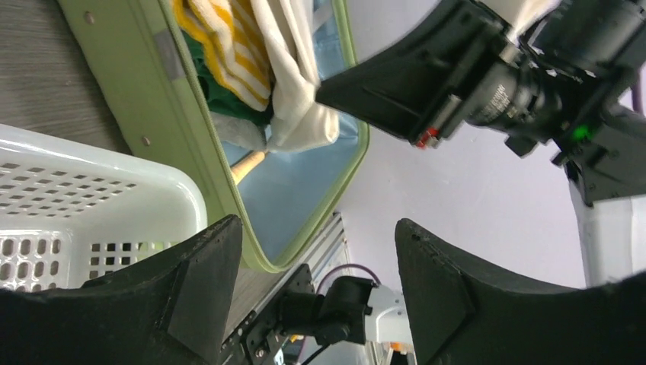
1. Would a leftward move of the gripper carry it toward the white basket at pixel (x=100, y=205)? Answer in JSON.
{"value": true}
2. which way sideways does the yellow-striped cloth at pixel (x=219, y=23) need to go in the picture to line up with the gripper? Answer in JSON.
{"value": "right"}
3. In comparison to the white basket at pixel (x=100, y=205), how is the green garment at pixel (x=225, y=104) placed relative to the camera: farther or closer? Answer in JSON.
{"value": "farther"}
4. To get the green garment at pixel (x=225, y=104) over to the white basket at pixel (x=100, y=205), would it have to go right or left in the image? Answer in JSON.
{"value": "left"}
